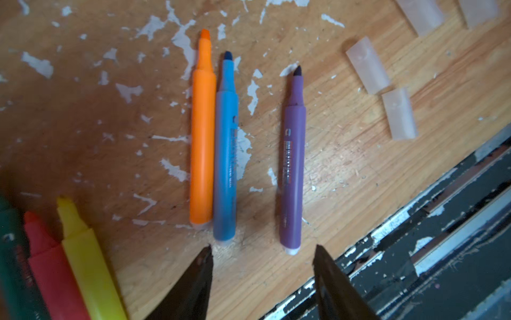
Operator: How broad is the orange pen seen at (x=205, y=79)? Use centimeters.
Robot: 1.5
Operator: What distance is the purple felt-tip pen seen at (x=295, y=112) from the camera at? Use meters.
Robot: 0.121
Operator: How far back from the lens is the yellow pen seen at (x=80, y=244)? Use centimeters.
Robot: 11.6
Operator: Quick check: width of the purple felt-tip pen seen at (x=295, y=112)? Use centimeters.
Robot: 1.4
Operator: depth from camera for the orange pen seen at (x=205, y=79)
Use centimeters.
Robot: 11.6
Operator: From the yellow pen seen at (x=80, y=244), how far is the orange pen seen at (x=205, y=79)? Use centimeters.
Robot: 12.8
